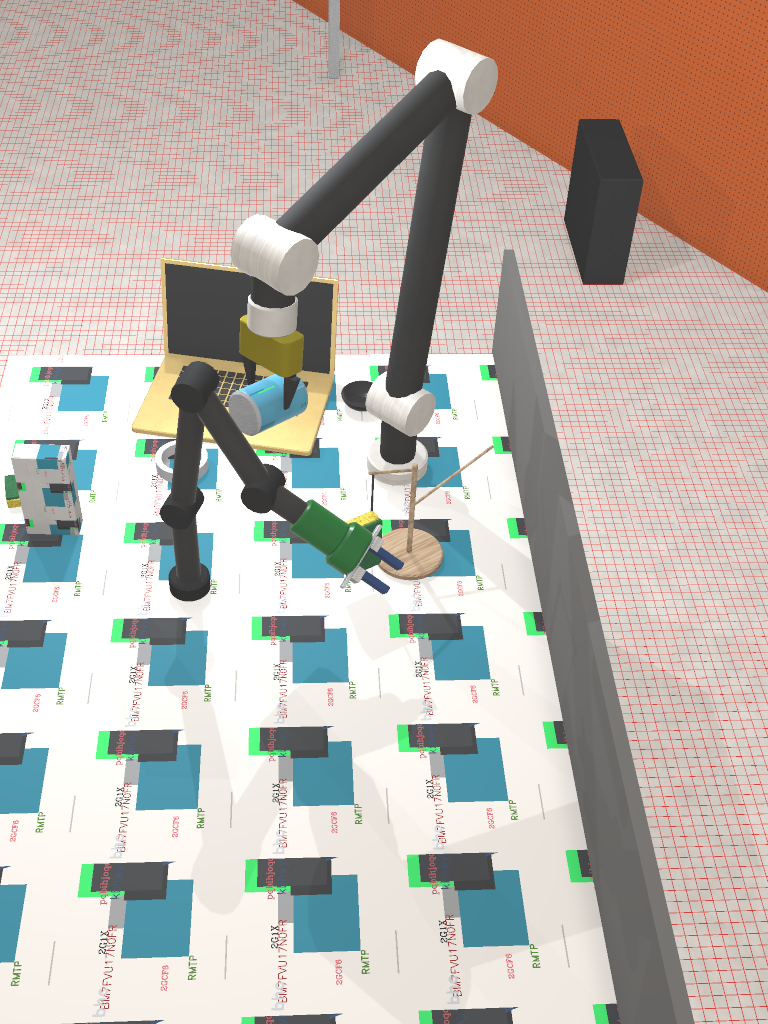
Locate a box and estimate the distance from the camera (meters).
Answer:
(47,489), 2.217 meters

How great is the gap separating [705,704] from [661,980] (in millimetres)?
1514

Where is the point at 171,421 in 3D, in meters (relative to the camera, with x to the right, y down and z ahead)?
(-0.416, -0.177, 2.513)

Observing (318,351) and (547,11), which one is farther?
(547,11)

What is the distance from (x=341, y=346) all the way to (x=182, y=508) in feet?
6.274

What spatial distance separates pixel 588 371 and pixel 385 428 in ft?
5.281

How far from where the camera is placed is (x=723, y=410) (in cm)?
372.3

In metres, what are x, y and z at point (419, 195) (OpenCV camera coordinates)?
(0.058, -0.516, 2.092)

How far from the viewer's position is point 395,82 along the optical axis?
5173mm

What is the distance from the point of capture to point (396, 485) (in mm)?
2415

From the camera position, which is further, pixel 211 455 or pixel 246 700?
pixel 211 455

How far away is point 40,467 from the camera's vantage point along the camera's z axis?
7.157ft

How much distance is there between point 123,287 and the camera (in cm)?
406.0

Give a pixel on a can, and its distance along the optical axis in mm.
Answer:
(265, 405), 1972 mm

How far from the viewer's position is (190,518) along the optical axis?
80.77 inches

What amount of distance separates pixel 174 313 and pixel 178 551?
2.212 ft

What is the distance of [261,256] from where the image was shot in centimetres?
183.3

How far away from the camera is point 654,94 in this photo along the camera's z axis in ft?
13.867
